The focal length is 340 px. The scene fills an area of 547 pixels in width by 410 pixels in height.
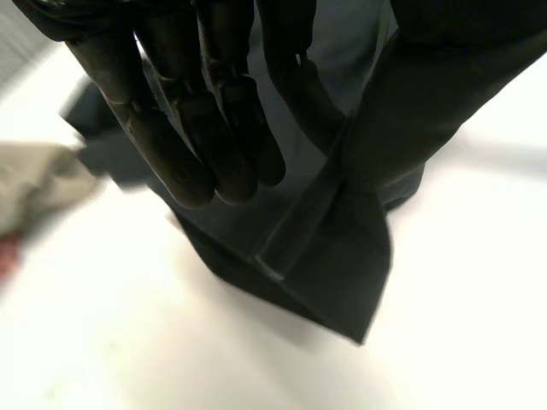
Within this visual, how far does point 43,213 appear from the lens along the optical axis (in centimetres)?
36.2
